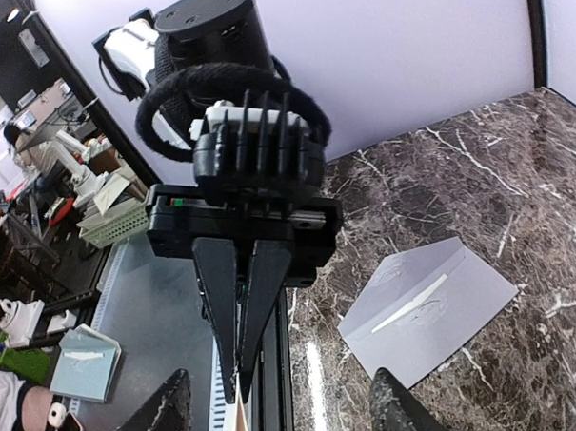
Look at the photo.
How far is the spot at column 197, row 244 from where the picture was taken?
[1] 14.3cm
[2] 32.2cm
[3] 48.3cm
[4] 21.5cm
1
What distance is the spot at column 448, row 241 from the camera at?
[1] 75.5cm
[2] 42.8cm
2
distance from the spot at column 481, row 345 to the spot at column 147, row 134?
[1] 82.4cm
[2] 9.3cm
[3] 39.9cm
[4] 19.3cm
3
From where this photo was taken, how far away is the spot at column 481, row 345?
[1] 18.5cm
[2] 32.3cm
2
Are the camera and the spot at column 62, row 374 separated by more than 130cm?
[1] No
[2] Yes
1
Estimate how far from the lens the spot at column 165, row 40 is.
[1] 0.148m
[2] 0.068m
1
